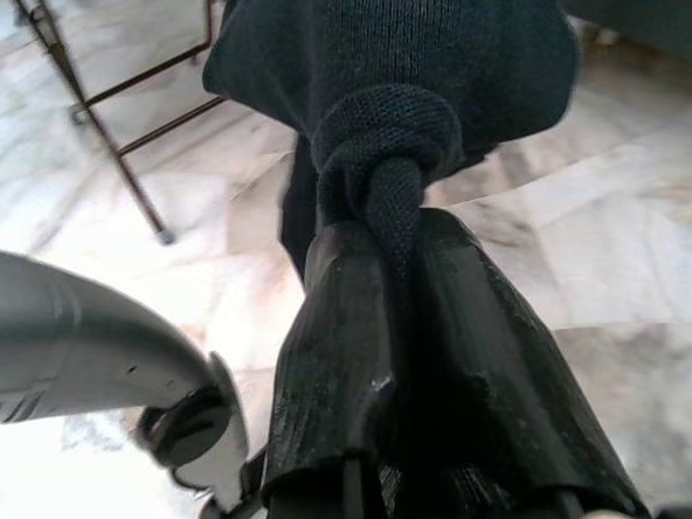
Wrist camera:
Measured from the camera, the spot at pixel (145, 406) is 38 centimeters away.
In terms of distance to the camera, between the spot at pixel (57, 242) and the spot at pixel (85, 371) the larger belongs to the spot at pixel (57, 242).
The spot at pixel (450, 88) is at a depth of 9 centimeters.
